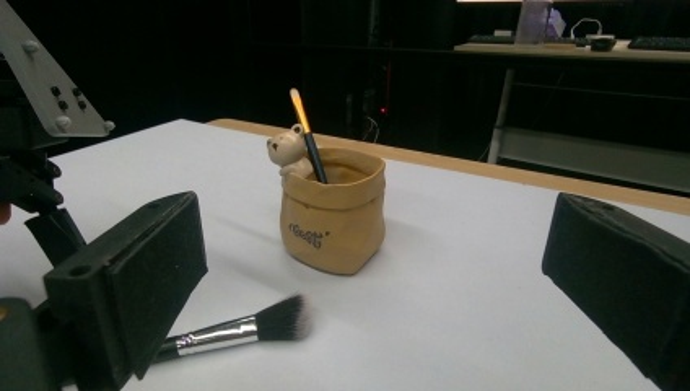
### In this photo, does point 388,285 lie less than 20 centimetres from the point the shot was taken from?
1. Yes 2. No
2.

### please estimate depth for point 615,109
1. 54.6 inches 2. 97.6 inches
1.

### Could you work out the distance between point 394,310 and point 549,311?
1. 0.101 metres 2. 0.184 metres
1.

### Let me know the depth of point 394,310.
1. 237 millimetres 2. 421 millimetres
1.

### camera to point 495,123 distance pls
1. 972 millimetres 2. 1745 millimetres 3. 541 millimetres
2.

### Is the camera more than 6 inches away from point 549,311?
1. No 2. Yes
2.

